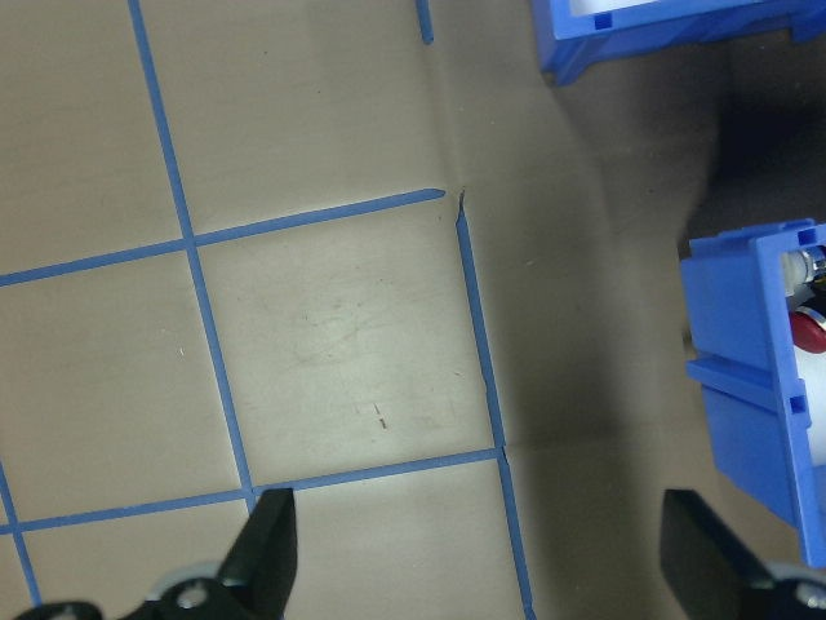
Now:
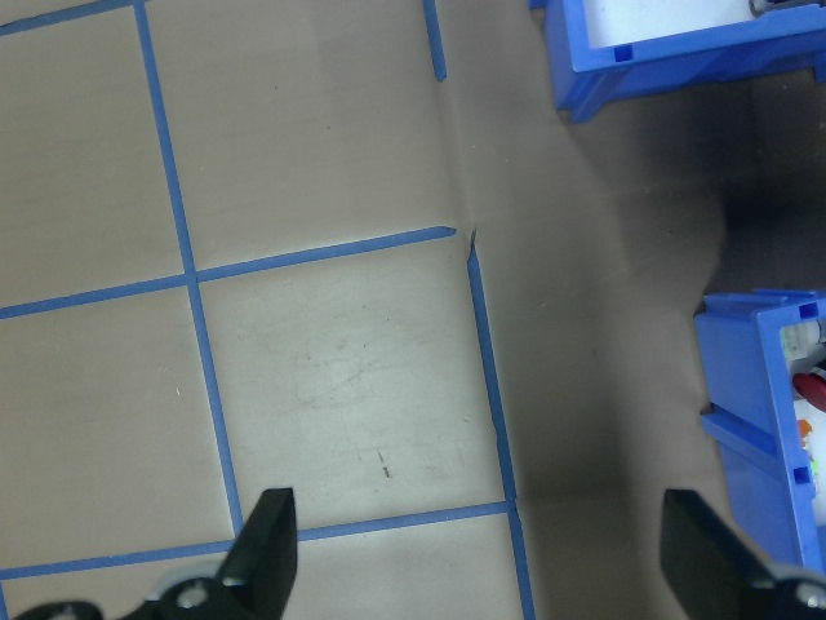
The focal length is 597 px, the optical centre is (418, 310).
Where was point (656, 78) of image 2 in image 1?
[637, 40]
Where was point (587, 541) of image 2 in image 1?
[572, 483]
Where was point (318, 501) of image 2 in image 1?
[319, 452]
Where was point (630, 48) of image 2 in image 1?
[609, 16]
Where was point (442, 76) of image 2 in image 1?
[428, 39]
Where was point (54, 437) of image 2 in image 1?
[65, 397]
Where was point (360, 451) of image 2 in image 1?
[358, 404]
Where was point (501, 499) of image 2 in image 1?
[491, 446]
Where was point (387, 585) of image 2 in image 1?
[386, 527]
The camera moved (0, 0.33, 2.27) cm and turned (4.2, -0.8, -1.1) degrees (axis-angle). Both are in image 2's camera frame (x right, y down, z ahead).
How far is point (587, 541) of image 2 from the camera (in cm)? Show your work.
Same point in image 1: (572, 483)
Lens distortion: small
Corrected for the turn = (572, 483) rotated by (-4.2, 0.8, 1.1) degrees = (581, 535)
Shift in x = 581 - 587 = -6 px, too small to triangulate
Depth ~ 50.3 cm
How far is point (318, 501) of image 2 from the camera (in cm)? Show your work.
Same point in image 1: (319, 452)
Lens distortion: small
Corrected for the turn = (319, 452) rotated by (-4.2, 0.8, 1.1) degrees = (322, 497)
Shift in x = 322 - 318 = 4 px, too small to triangulate
Depth ~ 52.1 cm
